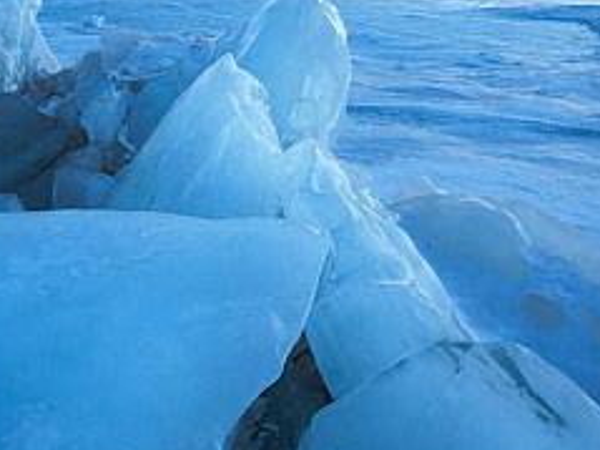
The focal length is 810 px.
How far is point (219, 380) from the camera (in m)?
0.871
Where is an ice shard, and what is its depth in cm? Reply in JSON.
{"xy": [362, 275], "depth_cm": 120.8}
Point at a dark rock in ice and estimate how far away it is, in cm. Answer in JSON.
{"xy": [277, 433], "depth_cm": 124.4}
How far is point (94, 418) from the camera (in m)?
0.834
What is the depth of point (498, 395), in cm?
93.7
